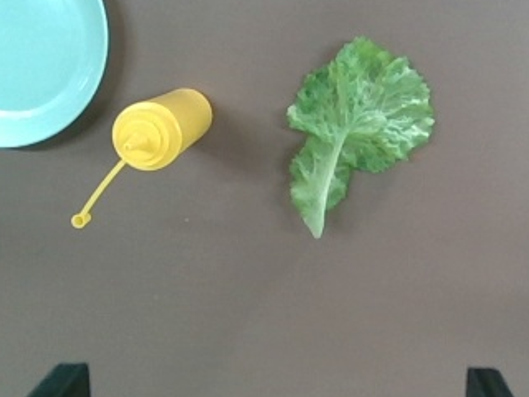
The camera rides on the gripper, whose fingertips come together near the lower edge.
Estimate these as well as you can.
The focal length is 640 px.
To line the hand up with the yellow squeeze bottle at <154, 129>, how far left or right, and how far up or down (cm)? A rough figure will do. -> left by 10, then up by 4
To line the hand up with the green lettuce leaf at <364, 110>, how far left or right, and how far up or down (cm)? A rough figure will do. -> right by 5, then up by 5
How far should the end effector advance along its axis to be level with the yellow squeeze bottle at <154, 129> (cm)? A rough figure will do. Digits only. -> 27
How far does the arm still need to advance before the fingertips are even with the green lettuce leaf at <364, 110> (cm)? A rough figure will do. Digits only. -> 40
